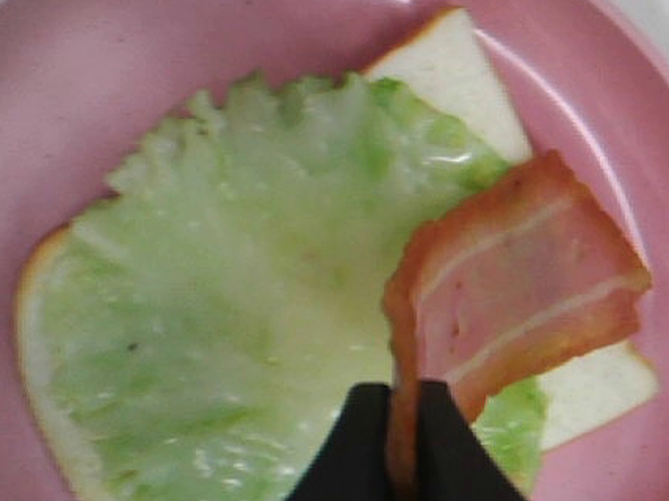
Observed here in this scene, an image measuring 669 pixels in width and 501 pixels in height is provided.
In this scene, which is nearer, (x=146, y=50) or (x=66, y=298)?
(x=66, y=298)

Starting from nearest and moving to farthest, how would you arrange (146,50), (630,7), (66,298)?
(66,298), (146,50), (630,7)

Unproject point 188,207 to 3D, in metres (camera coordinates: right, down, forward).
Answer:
(-0.032, -0.009, 0.172)

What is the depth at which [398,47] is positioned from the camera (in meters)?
0.181

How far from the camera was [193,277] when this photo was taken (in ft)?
0.564

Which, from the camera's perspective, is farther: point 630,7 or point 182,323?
point 630,7

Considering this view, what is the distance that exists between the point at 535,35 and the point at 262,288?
95mm

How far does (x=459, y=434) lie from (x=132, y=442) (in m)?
0.096

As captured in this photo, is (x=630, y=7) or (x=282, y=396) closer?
(x=282, y=396)

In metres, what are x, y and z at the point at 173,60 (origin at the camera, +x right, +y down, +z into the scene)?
(-0.039, -0.047, 0.193)

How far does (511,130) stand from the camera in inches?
7.28

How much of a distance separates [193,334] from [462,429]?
0.284ft

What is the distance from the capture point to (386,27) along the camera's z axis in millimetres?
198

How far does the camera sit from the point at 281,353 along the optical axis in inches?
6.90

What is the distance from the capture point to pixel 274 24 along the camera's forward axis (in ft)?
0.642

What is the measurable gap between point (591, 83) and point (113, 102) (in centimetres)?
12.0

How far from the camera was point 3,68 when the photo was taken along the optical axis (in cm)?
17.6

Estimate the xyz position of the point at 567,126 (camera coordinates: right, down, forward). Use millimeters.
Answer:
(63, -33, 203)

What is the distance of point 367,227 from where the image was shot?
17.7cm

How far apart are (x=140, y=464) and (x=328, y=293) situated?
0.054m

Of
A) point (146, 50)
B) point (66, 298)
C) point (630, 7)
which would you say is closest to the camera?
point (66, 298)

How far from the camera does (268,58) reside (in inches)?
7.76

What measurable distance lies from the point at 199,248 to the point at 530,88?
9.6 cm
